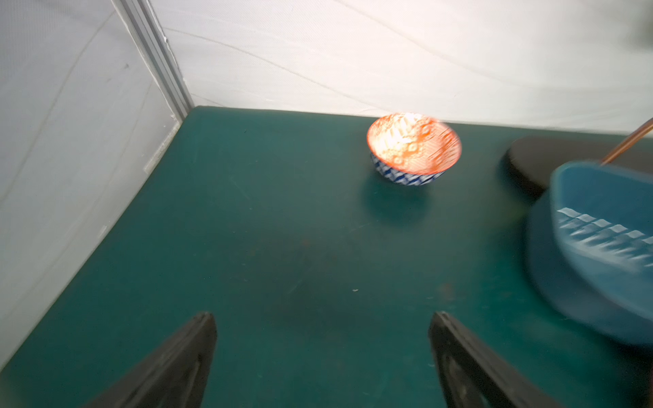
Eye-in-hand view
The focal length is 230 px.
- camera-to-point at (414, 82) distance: 15.2 inches
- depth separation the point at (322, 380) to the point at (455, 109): 8.3 inches
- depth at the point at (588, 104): 15.2 inches
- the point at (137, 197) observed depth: 12.9 inches
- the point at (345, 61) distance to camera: 14.5 inches
